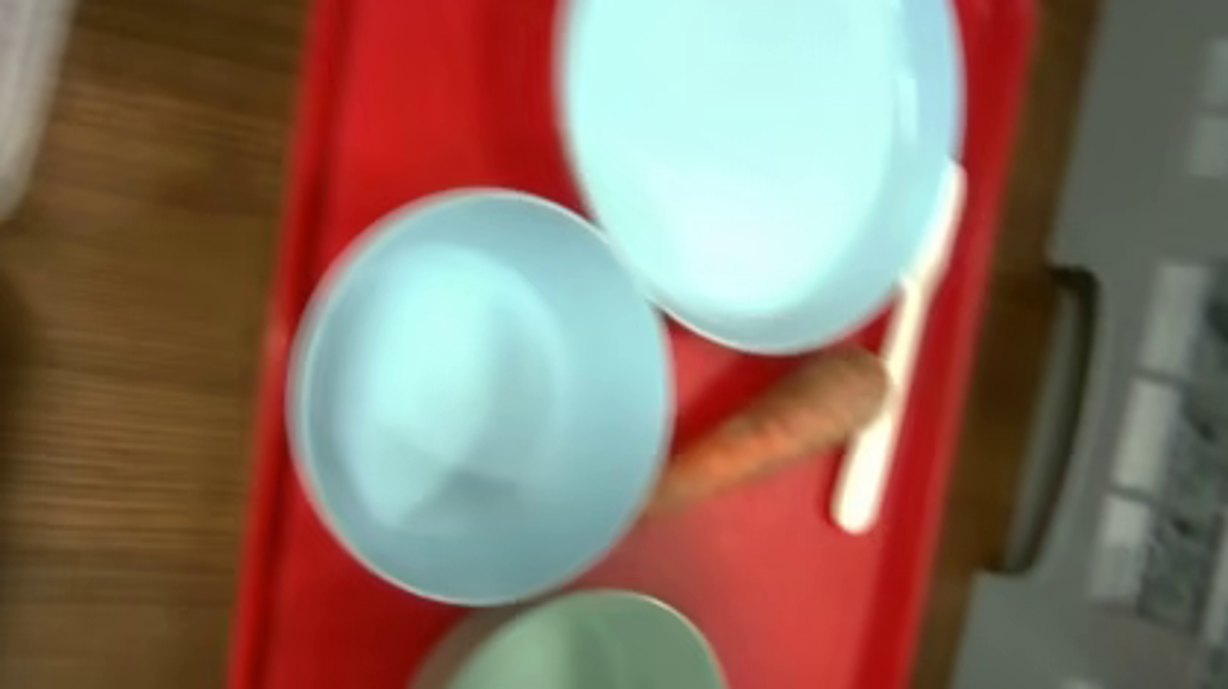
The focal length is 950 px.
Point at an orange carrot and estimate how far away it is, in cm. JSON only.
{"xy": [825, 403], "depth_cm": 35.7}
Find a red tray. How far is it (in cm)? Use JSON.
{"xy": [429, 101], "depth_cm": 30.1}
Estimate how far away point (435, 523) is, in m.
0.32
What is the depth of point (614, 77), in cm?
32.5
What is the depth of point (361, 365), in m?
0.30
